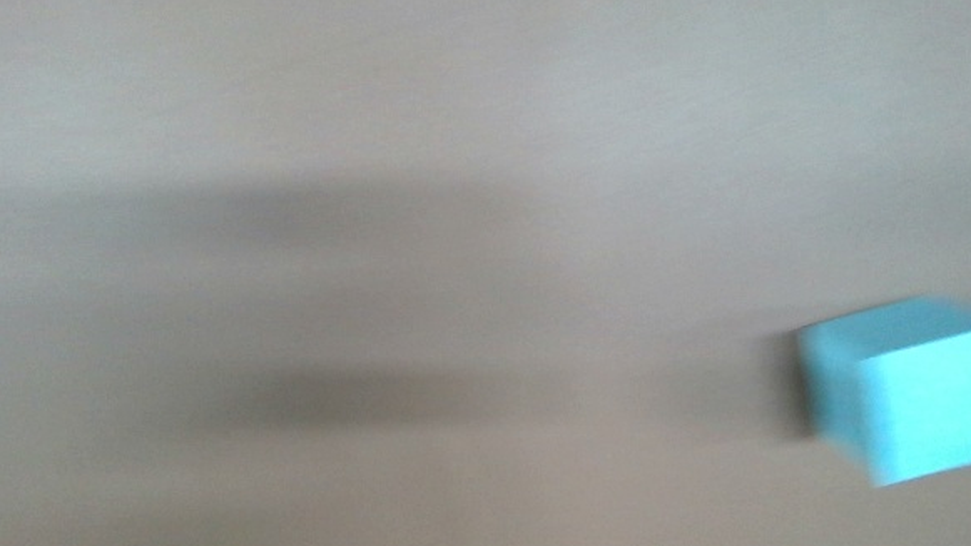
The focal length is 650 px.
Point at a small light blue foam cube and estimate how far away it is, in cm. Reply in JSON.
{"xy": [911, 376], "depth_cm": 26.9}
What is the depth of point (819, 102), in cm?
29.5
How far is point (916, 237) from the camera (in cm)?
31.0
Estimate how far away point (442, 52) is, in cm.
29.4
